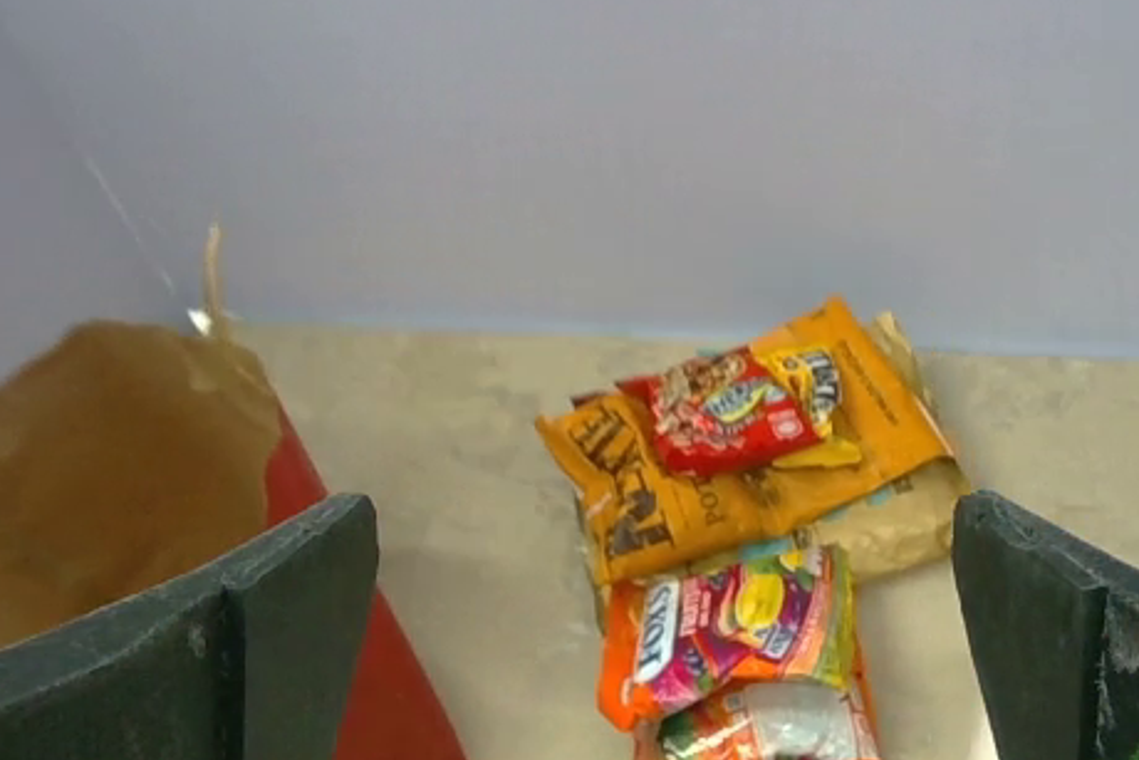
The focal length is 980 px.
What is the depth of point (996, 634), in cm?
13.1
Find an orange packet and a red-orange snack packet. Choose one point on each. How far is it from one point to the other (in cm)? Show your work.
Orange packet: at (766, 617), depth ≈ 60.0 cm
Red-orange snack packet: at (721, 409), depth ≈ 70.5 cm
Difference across the image ≈ 13.0 cm
Depth difference = 70.5 - 60.0 = 10.5 cm
Distance = √(difference across the image² + depth difference²) = √(13.0² + 10.5²) = 16.7 cm
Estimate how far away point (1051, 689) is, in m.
0.112
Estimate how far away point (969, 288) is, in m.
0.811
